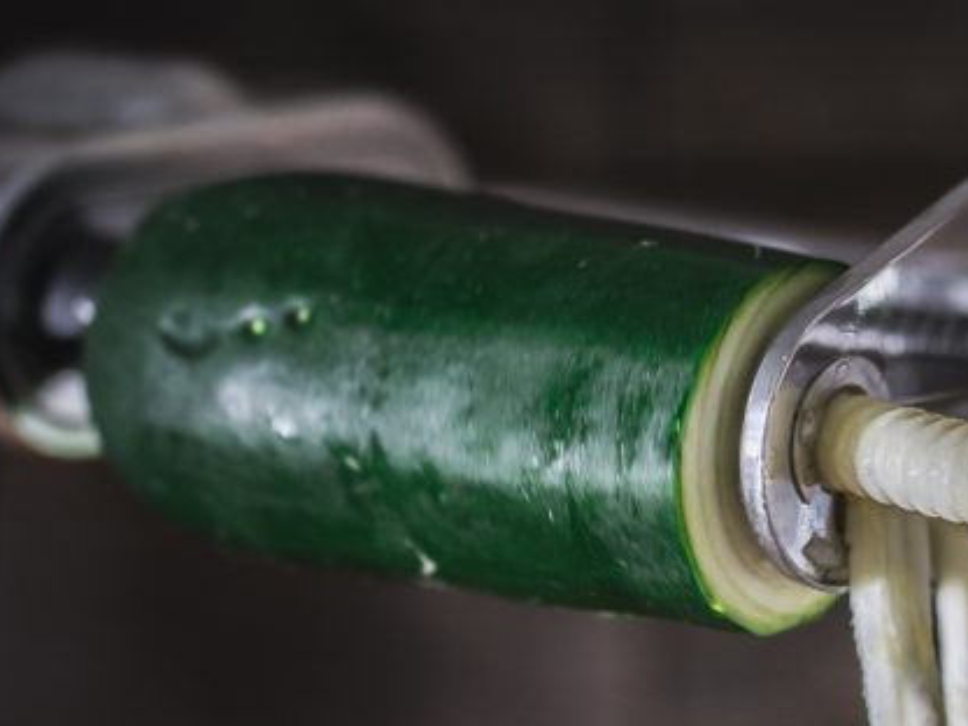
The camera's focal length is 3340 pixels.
Check whether the green vegetable seen at x=447, y=392 measures more than 2.1 cm from side to side. Write 1 for yes and 0 for no. -> 1
Based on this photo, what's the distance between the green vegetable seen at x=447, y=392 and the cut end of zucchini seen at x=717, y=468? -> Approximately 4.3 cm.
